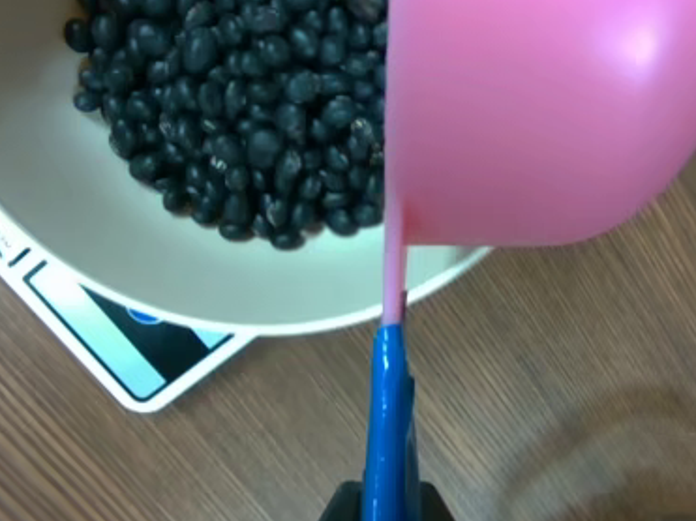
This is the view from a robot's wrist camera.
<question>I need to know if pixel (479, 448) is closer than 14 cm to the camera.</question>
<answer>no</answer>
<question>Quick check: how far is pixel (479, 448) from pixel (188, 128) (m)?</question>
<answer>approximately 0.185 m</answer>
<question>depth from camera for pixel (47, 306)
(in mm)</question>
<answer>approximately 244 mm</answer>
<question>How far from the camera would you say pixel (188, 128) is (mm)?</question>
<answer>approximately 191 mm</answer>
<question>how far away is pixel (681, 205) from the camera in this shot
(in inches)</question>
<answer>approximately 9.9 in</answer>
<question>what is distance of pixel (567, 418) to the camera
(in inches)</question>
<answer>approximately 10.6 in</answer>
